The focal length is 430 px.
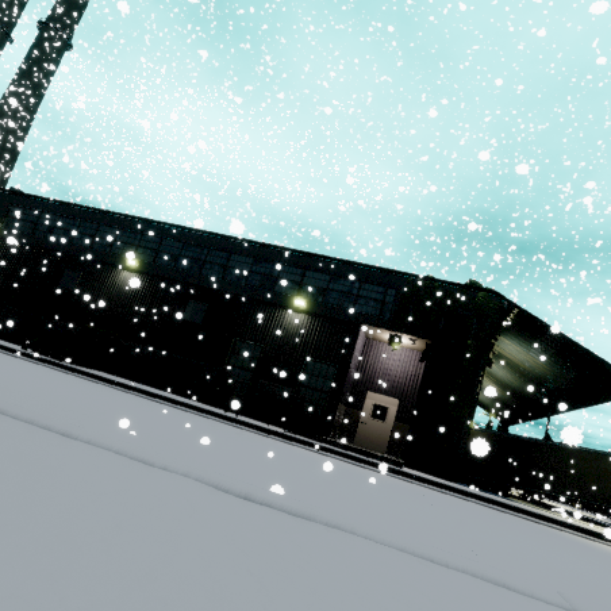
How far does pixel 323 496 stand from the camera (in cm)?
553

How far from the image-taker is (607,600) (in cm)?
419

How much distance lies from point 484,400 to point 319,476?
31.3 metres

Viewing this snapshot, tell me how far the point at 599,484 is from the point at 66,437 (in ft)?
86.6

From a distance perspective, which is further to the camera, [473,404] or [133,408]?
[473,404]

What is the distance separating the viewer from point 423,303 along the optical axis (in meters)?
18.2

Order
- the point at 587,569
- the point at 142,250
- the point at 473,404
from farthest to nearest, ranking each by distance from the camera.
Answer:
the point at 142,250
the point at 473,404
the point at 587,569

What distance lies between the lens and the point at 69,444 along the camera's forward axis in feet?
9.88

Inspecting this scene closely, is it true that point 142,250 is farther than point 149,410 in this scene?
Yes

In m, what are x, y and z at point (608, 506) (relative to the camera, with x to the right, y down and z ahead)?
(15.77, 10.47, 20.85)

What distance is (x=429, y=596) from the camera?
6.34ft

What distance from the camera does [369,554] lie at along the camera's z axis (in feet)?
7.69

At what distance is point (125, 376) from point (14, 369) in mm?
9646

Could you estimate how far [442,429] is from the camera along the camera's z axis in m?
9.57

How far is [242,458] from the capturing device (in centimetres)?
703

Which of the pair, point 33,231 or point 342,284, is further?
point 33,231

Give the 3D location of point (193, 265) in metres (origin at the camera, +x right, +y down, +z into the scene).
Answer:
(-5.38, -1.83, 21.72)

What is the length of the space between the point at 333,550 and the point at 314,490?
12.9ft

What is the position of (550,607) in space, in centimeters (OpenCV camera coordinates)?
(144, 178, 233)

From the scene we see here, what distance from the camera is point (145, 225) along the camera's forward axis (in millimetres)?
22981

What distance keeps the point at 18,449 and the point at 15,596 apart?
167 cm

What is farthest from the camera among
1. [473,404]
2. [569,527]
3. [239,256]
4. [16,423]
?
[239,256]

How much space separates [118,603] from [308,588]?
0.75 meters
